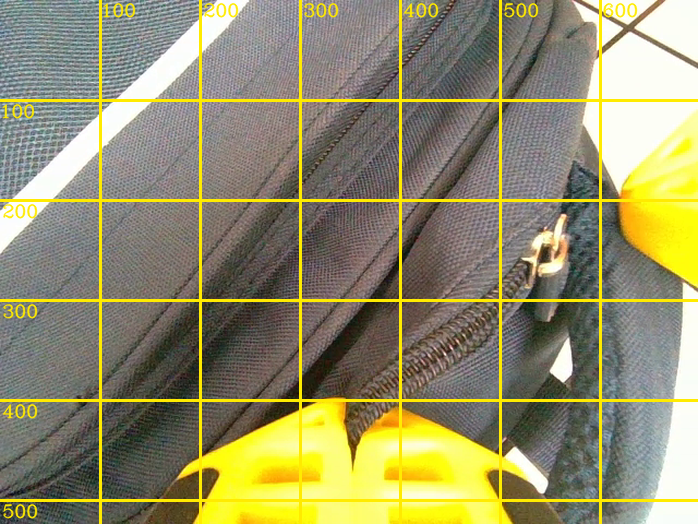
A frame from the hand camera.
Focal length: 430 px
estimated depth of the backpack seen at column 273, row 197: 0.106 metres.
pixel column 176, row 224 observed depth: 0.107 metres.
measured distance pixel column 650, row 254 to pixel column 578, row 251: 0.016 metres.
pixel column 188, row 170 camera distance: 0.112 metres.
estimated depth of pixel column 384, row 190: 0.108 metres.
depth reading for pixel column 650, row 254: 0.100 metres.
